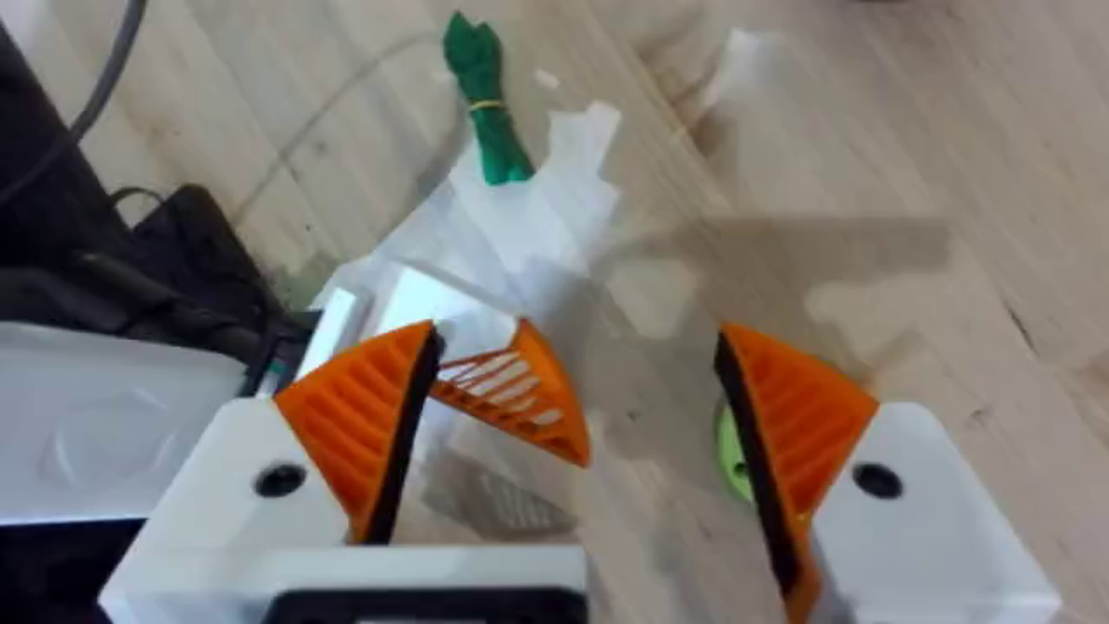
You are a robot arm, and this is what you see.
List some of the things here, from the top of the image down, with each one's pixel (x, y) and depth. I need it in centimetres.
1. green bundle: [472, 52]; 37.4 cm
2. green round object: [730, 455]; 36.6 cm

